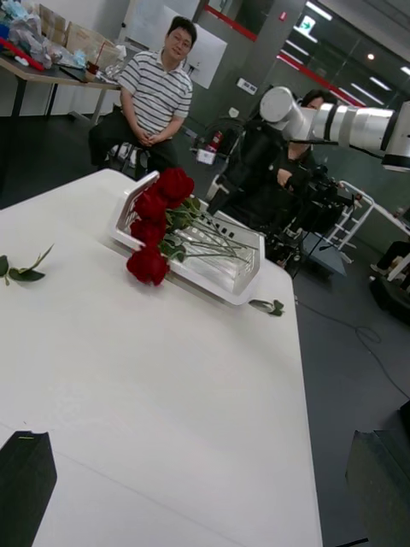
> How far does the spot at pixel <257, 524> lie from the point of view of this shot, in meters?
Around 0.431 m.
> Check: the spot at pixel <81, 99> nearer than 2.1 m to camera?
Nope
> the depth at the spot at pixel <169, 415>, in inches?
19.5 in.
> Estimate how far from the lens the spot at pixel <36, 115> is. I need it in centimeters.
The camera is 326.0 cm from the spot at pixel <36, 115>.
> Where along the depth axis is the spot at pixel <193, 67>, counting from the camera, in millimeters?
3196 mm, roughly.
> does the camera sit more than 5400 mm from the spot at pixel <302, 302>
Nope
